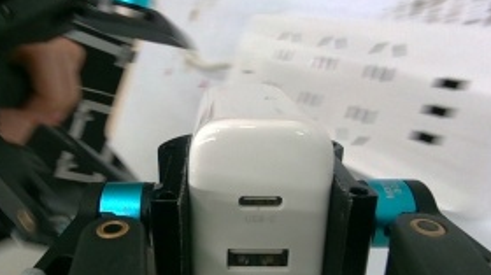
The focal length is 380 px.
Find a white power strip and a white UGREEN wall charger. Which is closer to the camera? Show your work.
White power strip: pixel (425, 95), depth ≈ 19.0 cm
White UGREEN wall charger: pixel (262, 148), depth ≈ 8.0 cm
Comparison: 8.0 < 19.0
Closer: white UGREEN wall charger
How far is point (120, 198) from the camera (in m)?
0.09
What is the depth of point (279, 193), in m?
0.08
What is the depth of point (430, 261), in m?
0.06
